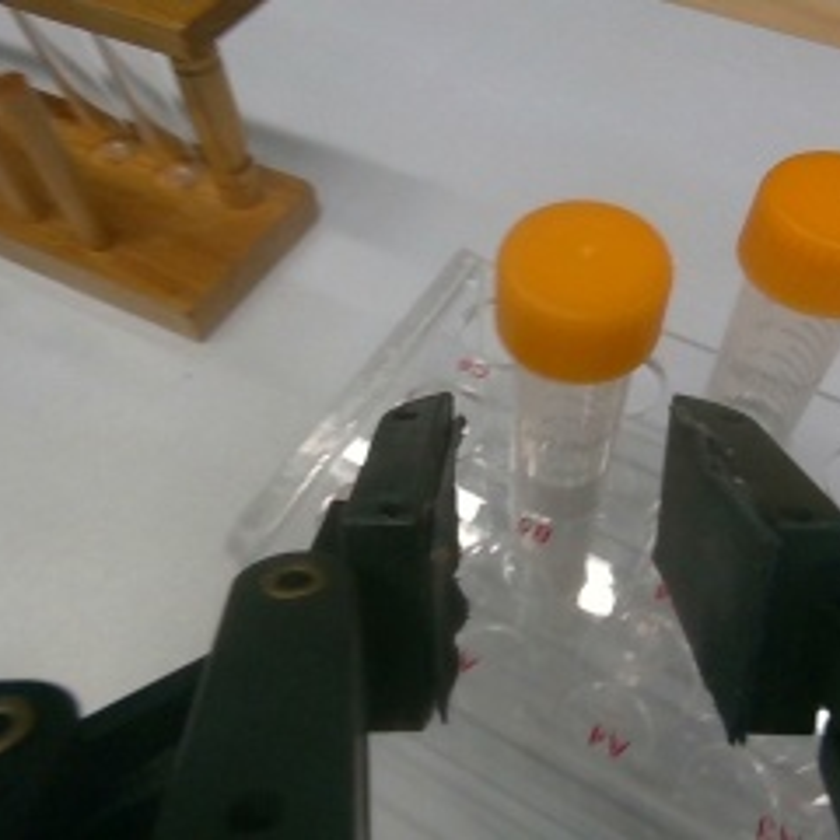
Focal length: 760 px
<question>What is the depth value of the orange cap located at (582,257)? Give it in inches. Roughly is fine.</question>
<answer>3 inches</answer>
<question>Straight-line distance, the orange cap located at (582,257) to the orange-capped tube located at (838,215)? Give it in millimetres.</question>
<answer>32 millimetres</answer>
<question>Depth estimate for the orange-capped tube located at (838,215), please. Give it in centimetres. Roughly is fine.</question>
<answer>9 centimetres</answer>
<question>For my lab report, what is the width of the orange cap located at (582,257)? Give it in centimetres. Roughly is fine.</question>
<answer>2 centimetres</answer>
